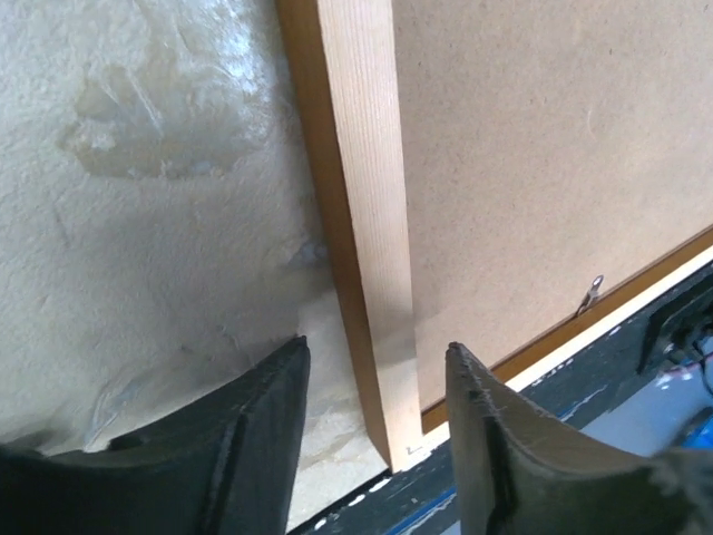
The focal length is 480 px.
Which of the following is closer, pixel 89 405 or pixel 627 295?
pixel 89 405

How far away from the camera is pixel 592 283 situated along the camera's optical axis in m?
0.218

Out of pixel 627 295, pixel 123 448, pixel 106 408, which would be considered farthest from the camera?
pixel 627 295

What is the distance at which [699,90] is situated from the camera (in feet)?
0.567

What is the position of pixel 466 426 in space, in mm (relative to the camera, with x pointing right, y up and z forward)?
(23, -33, 97)

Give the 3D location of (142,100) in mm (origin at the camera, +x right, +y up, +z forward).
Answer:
(-40, 31, 94)

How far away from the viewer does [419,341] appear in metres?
0.172

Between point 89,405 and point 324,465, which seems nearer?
point 89,405

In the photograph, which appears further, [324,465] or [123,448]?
[324,465]

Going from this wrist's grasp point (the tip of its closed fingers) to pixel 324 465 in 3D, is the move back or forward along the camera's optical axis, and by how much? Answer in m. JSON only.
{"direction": "forward", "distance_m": 0.050}

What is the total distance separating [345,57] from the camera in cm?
9.2

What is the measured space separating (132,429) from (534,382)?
0.215m

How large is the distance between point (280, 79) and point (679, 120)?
0.532ft

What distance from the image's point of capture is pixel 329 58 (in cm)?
9.1

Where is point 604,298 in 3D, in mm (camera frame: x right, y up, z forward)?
(128, -16, 235)

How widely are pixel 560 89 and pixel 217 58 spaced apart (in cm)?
9.7

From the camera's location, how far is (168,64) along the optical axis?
0.093m

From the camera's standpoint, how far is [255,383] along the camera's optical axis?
0.347 ft

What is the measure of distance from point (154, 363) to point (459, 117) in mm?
102

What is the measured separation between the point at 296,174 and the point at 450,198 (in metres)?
0.047

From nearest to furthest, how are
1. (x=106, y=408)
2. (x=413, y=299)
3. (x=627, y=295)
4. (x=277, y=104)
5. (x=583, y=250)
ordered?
(x=277, y=104) → (x=106, y=408) → (x=413, y=299) → (x=583, y=250) → (x=627, y=295)

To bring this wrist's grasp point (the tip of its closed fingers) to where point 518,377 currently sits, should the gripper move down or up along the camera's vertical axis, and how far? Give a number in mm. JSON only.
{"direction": "down", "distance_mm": 26}

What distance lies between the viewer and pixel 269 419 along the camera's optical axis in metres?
0.100

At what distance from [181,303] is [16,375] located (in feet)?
0.120

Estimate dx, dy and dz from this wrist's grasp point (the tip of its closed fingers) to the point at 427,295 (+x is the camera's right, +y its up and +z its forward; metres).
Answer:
(0.017, 0.016, 0.011)

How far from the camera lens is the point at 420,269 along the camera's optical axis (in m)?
0.151

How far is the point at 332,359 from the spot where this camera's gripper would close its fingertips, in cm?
2.2
